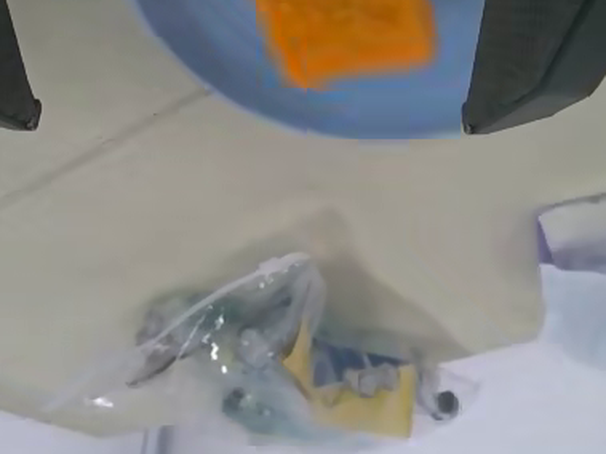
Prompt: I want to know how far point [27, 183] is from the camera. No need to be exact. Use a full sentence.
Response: In camera coordinates, point [27, 183] has a depth of 14 inches.

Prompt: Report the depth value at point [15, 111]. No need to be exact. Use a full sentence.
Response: In camera coordinates, point [15, 111] has a depth of 4 inches.

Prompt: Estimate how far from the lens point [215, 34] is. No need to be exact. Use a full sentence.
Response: By my estimate, point [215, 34] is 10 inches from the camera.

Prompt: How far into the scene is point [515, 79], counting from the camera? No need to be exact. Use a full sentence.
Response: Point [515, 79] is at a depth of 3 inches.

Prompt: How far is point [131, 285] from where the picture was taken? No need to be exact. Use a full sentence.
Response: Point [131, 285] sits 18 inches from the camera.

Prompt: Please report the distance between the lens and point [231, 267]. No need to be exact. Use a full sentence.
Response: The depth of point [231, 267] is 17 inches.

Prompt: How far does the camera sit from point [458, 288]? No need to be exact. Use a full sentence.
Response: The camera depth at point [458, 288] is 19 inches.

